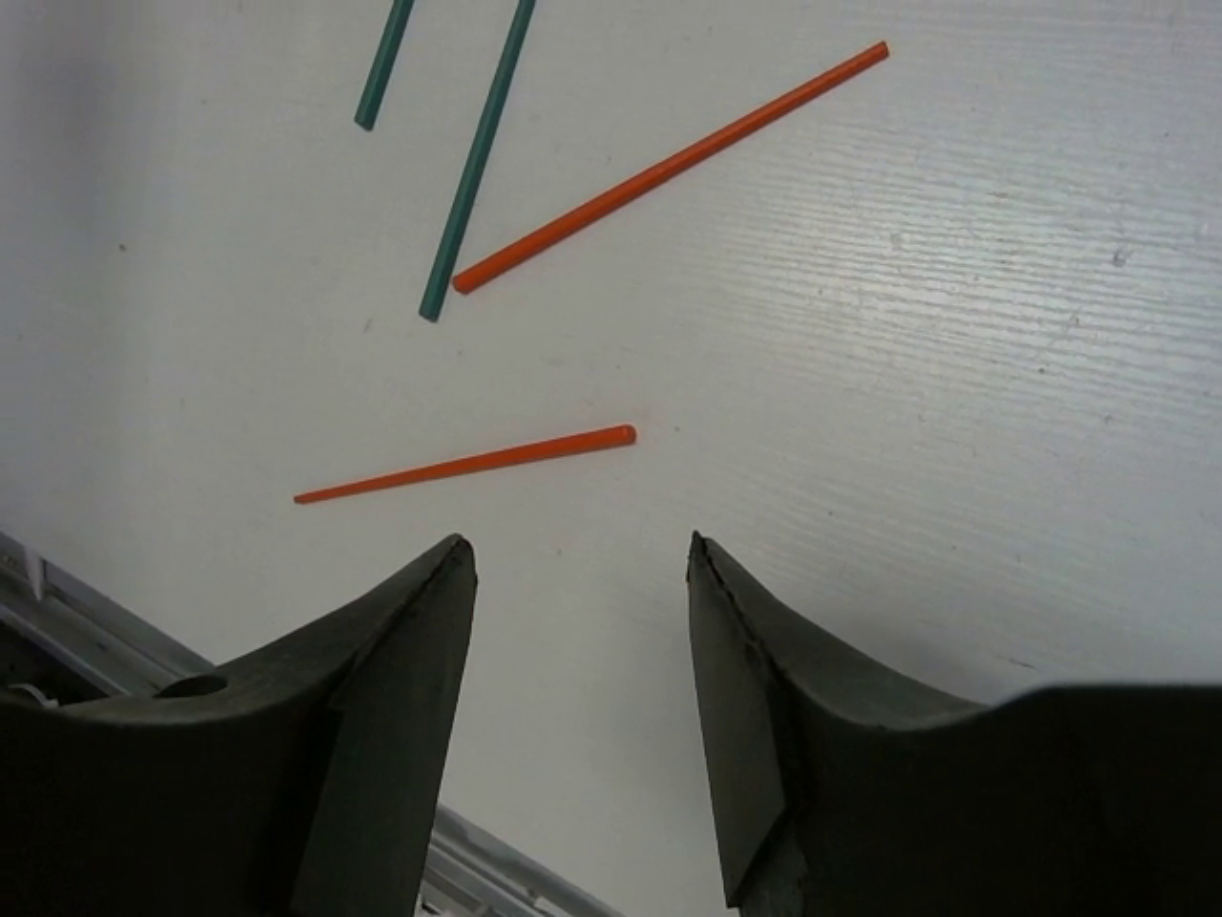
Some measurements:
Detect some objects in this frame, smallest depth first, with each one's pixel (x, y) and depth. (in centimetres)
- orange stick: [619, 436]; 29.3 cm
- green stick: [445, 260]; 32.5 cm
- green stick: [367, 111]; 34.2 cm

